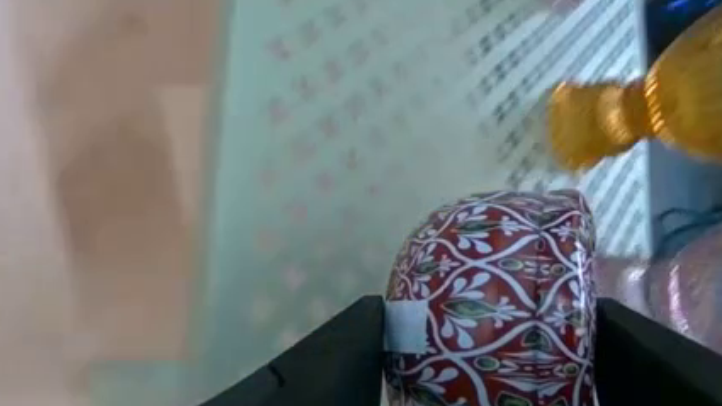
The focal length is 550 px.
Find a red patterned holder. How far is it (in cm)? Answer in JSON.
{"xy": [495, 335], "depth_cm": 9.1}
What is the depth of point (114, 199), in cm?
23.1
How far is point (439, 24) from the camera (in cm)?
38.2
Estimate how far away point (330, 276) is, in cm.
30.1
